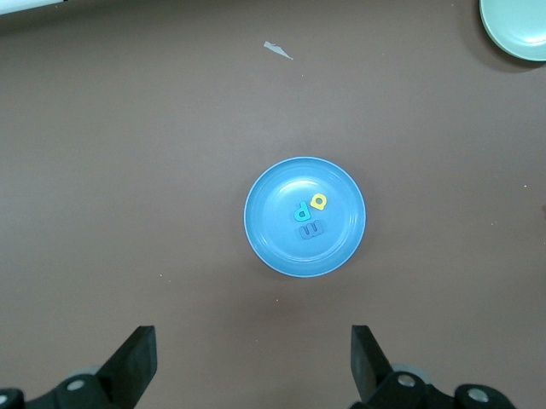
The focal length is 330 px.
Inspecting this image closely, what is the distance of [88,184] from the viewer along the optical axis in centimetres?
56.2

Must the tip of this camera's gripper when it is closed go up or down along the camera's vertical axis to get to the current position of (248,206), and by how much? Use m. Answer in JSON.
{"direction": "up", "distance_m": 0.065}

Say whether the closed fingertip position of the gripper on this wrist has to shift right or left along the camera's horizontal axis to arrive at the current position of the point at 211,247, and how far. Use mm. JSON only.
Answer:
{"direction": "left", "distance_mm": 100}

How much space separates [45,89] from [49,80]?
15mm

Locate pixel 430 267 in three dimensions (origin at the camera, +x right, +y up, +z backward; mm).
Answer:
(265, -101, -564)

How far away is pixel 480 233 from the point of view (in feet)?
1.836

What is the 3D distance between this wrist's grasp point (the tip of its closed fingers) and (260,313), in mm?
427

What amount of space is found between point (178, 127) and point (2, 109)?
0.300 m

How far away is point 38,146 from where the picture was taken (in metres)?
0.558

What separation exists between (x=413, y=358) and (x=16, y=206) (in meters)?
0.738

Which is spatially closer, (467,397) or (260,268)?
(467,397)

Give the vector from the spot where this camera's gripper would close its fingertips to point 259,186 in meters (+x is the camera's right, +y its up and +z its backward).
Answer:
(-0.016, 0.098, -0.376)

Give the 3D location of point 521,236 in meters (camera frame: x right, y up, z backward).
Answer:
(0.420, -0.048, -0.559)

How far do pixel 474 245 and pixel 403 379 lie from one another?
1.792 feet

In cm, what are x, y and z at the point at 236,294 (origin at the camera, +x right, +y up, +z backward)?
(-6.7, -14.9, -57.1)

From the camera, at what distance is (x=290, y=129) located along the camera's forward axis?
1.811 feet

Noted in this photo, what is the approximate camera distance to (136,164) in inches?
21.98

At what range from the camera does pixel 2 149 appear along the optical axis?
55.9 centimetres

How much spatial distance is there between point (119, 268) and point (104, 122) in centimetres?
25.2

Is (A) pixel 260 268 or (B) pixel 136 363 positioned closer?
(B) pixel 136 363

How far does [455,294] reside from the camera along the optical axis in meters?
0.567

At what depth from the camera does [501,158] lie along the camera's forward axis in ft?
1.808

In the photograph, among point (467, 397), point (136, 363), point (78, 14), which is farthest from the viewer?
point (78, 14)

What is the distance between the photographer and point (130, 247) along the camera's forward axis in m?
0.568

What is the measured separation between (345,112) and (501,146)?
269mm

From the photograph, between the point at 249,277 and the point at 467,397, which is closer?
the point at 467,397

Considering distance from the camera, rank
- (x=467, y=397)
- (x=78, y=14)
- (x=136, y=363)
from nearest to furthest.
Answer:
(x=467, y=397) → (x=136, y=363) → (x=78, y=14)
